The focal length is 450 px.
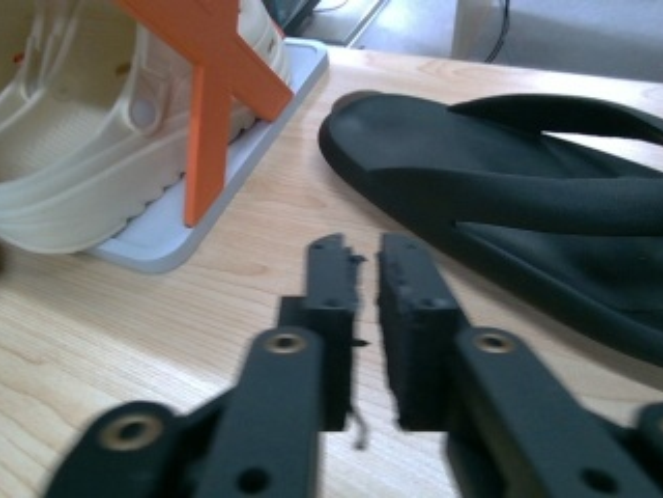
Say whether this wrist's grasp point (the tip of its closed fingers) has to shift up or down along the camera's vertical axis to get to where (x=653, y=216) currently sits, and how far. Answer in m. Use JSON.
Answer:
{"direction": "up", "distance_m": 0.020}

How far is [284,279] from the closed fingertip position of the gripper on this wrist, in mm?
146

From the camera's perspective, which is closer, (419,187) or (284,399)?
(284,399)

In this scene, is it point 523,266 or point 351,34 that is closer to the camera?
point 523,266

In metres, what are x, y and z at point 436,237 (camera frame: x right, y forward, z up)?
(0.056, 0.244, 0.006)

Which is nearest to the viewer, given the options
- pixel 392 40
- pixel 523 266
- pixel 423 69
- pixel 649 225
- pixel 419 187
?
pixel 649 225

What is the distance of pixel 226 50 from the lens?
10.05 inches

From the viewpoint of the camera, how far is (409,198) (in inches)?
9.68

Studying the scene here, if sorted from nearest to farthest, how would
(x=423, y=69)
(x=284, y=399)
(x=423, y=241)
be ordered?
(x=284, y=399)
(x=423, y=241)
(x=423, y=69)

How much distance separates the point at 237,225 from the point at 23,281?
13.5 cm

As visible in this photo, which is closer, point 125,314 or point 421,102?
point 125,314

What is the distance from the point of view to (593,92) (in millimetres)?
332

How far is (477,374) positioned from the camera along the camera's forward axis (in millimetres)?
67

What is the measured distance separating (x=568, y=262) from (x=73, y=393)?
0.829 ft

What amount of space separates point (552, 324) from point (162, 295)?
0.208 metres

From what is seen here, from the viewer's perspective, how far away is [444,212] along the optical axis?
0.233 meters

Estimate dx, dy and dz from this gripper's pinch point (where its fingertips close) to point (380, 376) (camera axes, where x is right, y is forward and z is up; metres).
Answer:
(0.015, 0.101, -0.054)

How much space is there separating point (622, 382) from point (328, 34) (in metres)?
1.828

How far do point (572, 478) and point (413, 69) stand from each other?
37.4 cm

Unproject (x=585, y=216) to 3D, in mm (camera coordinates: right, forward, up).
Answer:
(108, 193, 14)

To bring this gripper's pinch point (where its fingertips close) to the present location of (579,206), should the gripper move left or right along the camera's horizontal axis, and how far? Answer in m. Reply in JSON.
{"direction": "right", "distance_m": 0.098}

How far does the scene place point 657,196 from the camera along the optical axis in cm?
18.5

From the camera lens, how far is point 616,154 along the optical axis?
288 mm

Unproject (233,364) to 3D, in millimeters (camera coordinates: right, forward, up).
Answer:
(-49, 225, -58)

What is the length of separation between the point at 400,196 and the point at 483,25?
1.353m

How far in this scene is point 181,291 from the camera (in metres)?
0.256

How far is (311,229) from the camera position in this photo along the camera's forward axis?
0.276 metres
